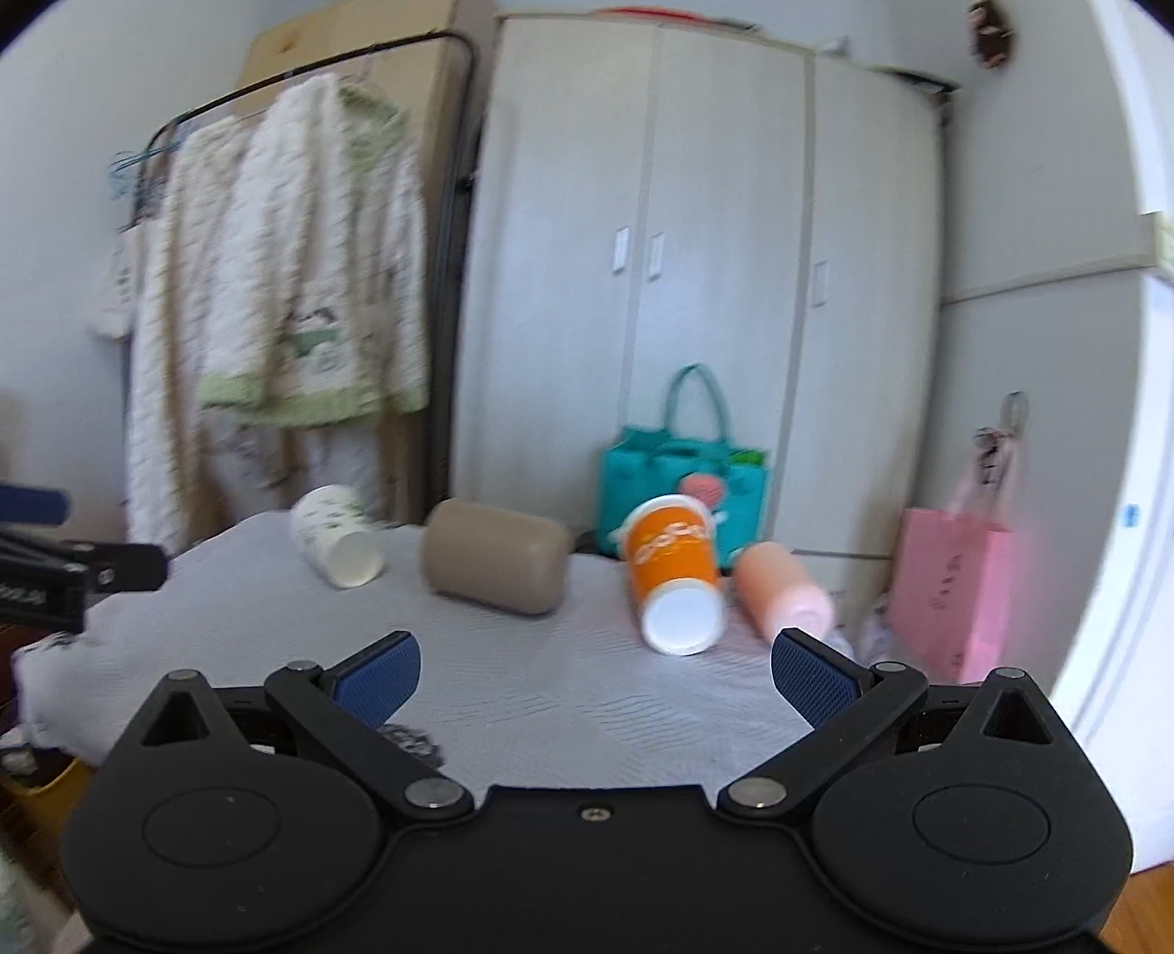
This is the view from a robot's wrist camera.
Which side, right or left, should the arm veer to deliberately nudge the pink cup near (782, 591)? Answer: right
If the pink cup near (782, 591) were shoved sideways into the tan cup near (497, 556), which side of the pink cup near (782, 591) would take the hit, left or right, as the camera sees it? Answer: left
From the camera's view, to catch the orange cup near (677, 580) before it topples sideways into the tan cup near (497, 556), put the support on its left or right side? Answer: left
